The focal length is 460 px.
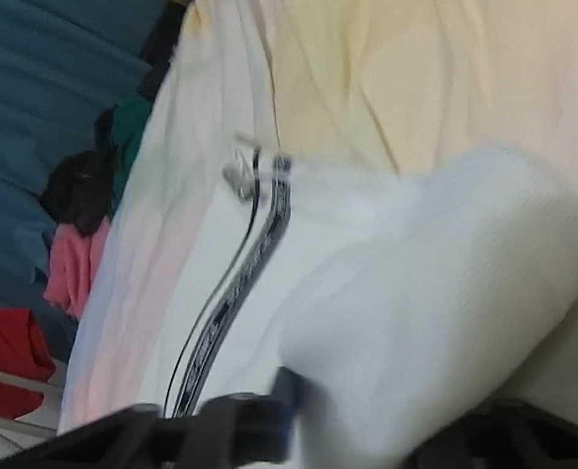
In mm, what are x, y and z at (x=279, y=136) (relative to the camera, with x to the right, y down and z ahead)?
(-6, -60, 278)

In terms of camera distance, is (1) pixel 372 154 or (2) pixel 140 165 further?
(2) pixel 140 165

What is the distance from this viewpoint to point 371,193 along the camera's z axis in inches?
7.09

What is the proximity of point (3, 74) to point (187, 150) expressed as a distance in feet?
4.32

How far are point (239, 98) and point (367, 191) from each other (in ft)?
0.68

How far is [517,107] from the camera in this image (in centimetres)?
15.0

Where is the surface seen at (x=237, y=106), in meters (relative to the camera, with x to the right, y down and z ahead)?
(-0.041, -0.100, 0.350)

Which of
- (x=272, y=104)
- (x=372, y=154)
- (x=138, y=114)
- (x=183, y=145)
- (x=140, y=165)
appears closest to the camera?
(x=372, y=154)

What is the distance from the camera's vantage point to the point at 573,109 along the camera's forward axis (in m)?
0.13

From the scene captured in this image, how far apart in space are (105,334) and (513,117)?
0.41 metres

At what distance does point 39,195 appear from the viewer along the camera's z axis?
1383 millimetres

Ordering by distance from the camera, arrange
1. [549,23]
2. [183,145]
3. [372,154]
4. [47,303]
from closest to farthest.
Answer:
[549,23]
[372,154]
[183,145]
[47,303]

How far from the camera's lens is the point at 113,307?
42.8cm

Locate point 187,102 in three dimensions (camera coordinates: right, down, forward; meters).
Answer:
(-0.101, -0.131, 0.434)

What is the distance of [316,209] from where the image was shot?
20.2 cm

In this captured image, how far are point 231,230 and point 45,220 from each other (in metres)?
1.38

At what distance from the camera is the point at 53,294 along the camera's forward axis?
48.15 inches

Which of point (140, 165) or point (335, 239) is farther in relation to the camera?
point (140, 165)

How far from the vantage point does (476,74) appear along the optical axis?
173mm

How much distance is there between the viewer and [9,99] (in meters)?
1.29

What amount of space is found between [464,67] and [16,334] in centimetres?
128.2

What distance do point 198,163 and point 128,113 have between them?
804mm

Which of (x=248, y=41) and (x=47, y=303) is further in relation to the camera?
(x=47, y=303)
